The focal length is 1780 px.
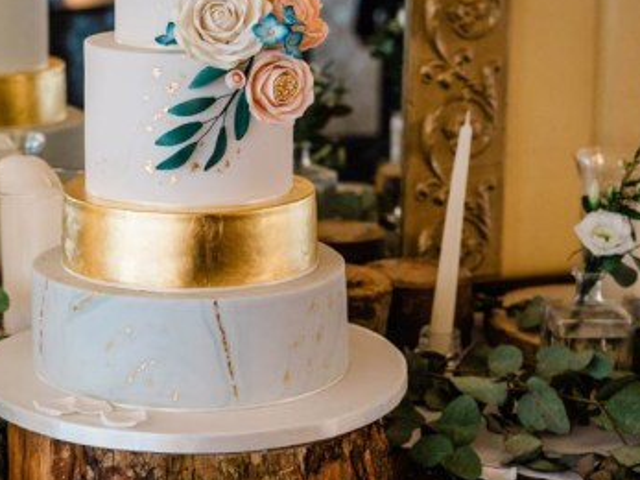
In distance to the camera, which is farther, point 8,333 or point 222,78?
point 8,333

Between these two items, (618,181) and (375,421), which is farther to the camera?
(618,181)

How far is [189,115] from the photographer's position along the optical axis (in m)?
1.76

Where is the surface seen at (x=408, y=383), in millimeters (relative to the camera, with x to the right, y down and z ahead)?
(105, 170, 2125)

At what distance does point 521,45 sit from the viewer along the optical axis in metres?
2.54

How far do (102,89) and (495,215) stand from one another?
0.91 m

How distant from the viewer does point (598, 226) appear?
2123 millimetres

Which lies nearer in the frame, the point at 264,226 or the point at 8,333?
the point at 264,226

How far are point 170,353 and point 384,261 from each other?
0.70 meters

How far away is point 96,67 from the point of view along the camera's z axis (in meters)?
1.81

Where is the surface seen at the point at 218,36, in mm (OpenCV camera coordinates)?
(-98, -197, 1714)

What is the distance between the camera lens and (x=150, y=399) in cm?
179

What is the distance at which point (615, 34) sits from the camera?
2546mm

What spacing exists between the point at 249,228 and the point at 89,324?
0.62 ft

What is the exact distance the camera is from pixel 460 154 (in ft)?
7.27

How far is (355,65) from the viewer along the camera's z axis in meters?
2.54

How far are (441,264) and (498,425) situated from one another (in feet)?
0.87

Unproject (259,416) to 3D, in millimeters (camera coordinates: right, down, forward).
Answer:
(-61, 177, 1786)

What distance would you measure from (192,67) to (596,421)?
647 millimetres

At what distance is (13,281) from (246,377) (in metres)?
0.46

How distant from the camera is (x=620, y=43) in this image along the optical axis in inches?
101
